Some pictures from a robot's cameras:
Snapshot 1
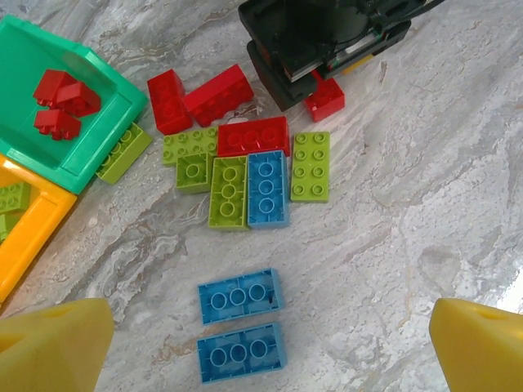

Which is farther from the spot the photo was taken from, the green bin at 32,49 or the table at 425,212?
green bin

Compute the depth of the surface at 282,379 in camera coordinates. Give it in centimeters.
24.4

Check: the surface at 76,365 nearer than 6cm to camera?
no

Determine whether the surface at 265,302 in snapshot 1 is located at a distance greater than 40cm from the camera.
no

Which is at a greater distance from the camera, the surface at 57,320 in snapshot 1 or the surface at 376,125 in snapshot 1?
surface at 376,125 in snapshot 1

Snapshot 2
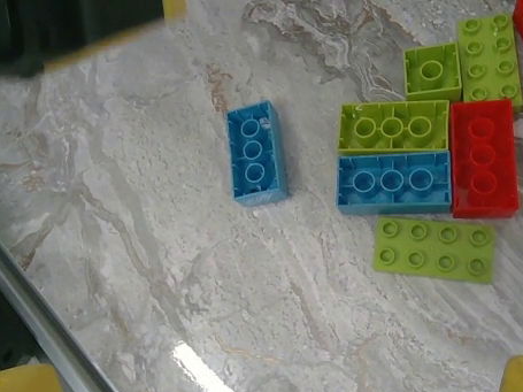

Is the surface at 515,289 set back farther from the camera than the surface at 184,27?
no

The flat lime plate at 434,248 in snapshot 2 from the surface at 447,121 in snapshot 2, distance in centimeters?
7.3

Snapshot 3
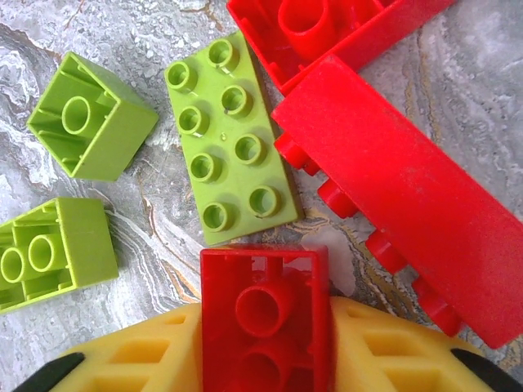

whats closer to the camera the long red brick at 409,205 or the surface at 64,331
long red brick at 409,205

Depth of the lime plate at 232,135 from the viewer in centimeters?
10.0

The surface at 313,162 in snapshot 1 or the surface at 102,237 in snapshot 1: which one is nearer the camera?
surface at 313,162 in snapshot 1

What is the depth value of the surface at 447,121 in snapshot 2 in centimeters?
25.4

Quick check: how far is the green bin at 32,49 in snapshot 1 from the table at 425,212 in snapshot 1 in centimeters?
44.3

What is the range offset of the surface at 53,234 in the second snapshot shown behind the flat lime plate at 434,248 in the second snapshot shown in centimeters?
11.1

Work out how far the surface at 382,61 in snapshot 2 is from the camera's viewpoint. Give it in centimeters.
30.5

